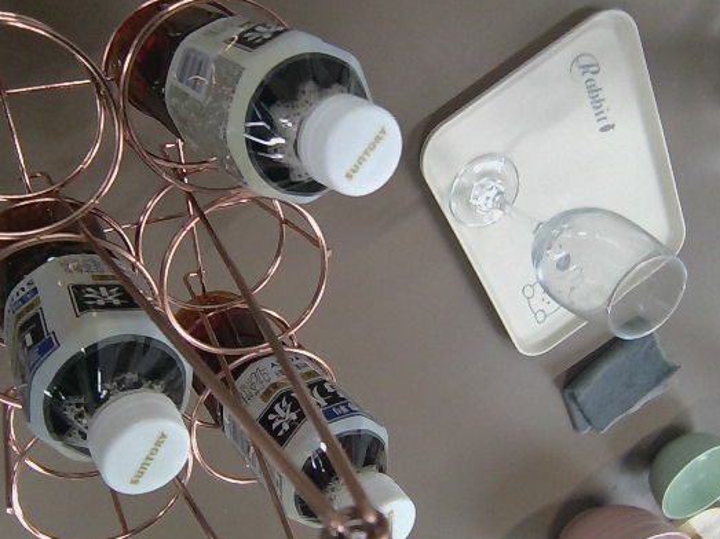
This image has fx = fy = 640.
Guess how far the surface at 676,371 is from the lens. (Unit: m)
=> About 0.814m from the camera.
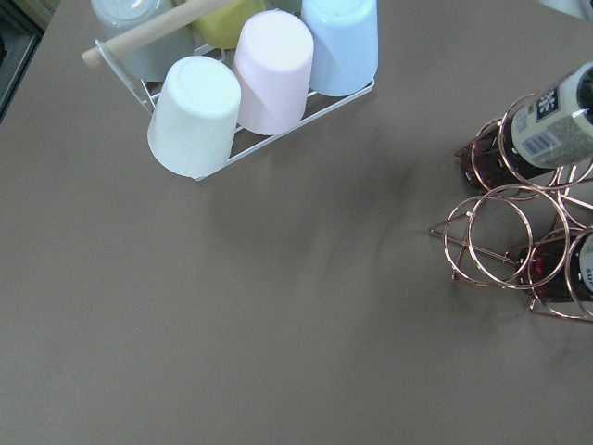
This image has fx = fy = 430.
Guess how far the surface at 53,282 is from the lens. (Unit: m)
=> About 0.457m from the camera.
